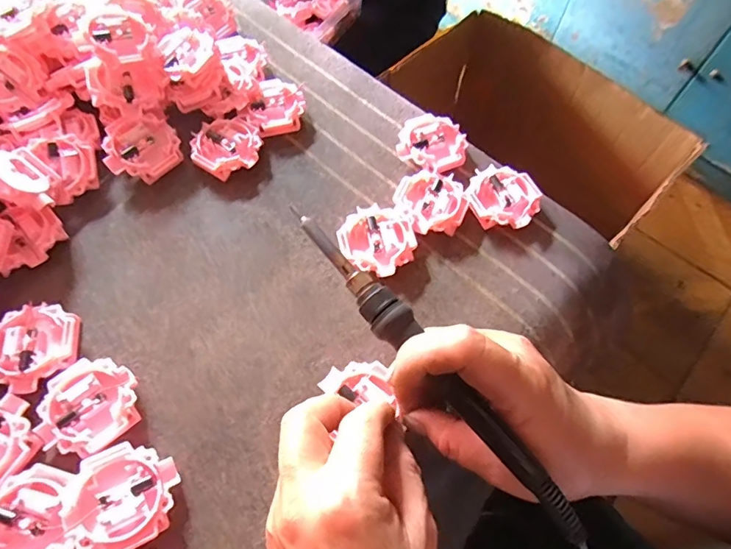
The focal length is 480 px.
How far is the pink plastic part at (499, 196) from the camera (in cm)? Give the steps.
Edges: (466, 196), (542, 196)
Actual size ≈ 5.7 cm
Size in the image = 542 - 466 = 76 px
Depth = focal length * actual size / size in the image = 480 * 5.7 / 76 = 36.0 cm
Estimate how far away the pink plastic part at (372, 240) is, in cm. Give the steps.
Edges: (337, 241), (417, 241)
Actual size ≈ 5.7 cm
Size in the image = 417 - 337 = 80 px
Depth = focal length * actual size / size in the image = 480 * 5.7 / 80 = 34.2 cm
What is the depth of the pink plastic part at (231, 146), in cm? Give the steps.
Edges: (189, 142), (263, 142)
Actual size ≈ 5.8 cm
Size in the image = 263 - 189 = 74 px
Depth = focal length * actual size / size in the image = 480 * 5.8 / 74 = 37.6 cm
